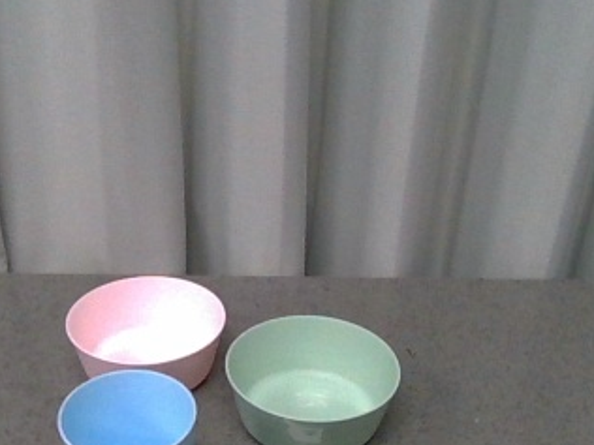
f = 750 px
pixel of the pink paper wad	Not found.
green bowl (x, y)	[311, 385]
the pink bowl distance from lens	60.2 centimetres.
